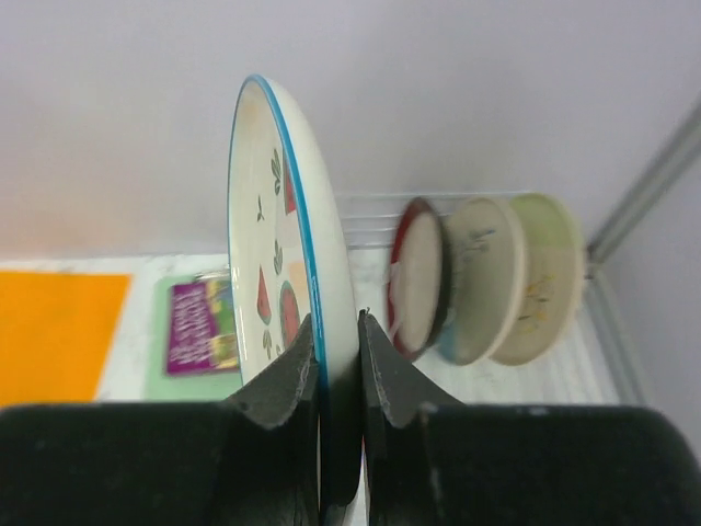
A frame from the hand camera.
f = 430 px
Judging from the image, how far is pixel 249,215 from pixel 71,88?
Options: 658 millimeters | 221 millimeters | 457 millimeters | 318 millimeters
318 millimeters
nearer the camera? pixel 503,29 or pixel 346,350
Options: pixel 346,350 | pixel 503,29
pixel 346,350
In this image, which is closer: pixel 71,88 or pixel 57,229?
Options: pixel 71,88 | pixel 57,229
pixel 71,88
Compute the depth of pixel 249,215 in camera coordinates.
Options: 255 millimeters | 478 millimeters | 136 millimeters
255 millimeters
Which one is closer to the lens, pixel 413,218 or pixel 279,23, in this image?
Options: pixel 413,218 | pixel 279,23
pixel 279,23
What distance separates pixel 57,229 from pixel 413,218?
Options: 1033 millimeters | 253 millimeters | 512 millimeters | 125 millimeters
512 millimeters
